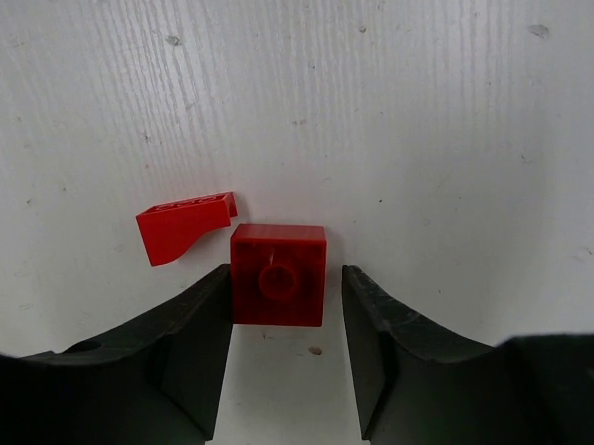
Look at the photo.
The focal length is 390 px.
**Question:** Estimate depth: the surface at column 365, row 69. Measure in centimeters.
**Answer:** 13.4 centimeters

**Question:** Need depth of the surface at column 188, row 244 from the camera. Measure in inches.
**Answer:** 5.4 inches

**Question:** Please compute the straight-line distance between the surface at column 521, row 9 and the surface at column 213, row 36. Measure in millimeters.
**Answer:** 102 millimeters

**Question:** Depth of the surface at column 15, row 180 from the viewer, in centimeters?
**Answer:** 14.7 centimeters

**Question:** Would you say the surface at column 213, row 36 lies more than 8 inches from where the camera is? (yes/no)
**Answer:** no

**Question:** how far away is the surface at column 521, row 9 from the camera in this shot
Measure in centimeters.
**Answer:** 12.8 centimeters

